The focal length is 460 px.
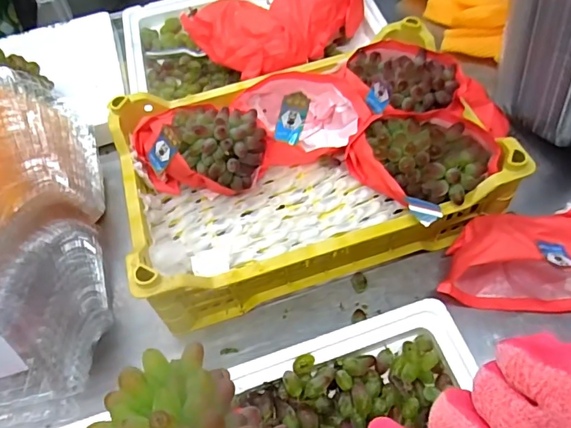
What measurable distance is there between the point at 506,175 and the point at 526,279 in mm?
148

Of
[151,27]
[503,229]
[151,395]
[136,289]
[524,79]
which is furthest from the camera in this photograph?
[151,27]

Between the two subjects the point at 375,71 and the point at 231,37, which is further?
the point at 231,37

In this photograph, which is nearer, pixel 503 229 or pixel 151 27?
pixel 503 229

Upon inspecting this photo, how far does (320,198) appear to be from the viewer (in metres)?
0.600

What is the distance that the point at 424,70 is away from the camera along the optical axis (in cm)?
58.8

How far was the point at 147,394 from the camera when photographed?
9.71 inches

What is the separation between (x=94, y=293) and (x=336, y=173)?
338mm

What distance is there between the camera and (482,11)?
0.790 metres

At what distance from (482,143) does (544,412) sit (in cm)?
48.7

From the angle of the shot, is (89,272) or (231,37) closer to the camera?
(89,272)

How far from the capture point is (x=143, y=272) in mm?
456

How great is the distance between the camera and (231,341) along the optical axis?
0.556 m

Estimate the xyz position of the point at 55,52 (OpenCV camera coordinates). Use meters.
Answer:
(-0.405, -0.284, 0.804)

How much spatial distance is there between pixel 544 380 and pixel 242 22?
2.175ft

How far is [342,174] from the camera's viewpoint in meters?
0.616

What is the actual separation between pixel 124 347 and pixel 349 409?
11.35 inches

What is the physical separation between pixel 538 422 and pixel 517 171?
420 millimetres

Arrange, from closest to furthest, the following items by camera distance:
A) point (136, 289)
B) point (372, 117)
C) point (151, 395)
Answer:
point (151, 395)
point (136, 289)
point (372, 117)

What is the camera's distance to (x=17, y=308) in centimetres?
40.0

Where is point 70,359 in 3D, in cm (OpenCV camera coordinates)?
(-21.2, 14.4, 45.1)

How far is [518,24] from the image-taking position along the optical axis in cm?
61.5

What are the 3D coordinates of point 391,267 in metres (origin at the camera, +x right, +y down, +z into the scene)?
(0.139, 0.070, 0.597)
